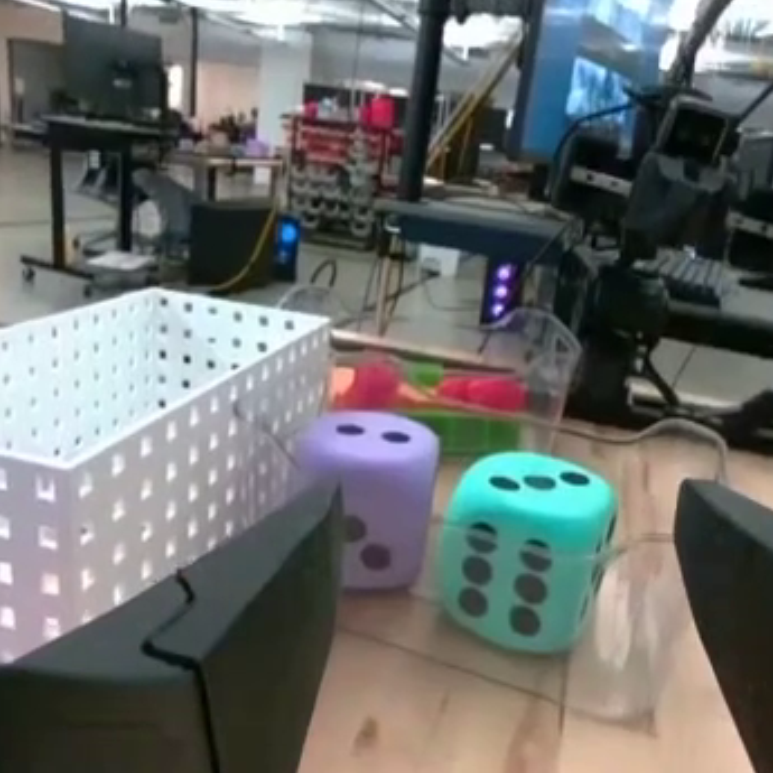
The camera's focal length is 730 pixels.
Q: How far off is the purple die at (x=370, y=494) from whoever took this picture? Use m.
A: 0.396 meters
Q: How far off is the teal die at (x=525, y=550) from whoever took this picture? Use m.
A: 0.361 meters
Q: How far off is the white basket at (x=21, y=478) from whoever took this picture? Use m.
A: 0.261 meters
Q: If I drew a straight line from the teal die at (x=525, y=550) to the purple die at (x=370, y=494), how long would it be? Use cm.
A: 9.1 centimeters
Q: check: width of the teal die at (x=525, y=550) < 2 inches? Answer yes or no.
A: No
